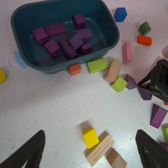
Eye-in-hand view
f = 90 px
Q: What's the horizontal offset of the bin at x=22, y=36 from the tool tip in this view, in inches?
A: 6.5 in to the left, more or less.
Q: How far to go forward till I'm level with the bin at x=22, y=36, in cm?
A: 18.9 cm in the pointing direction.
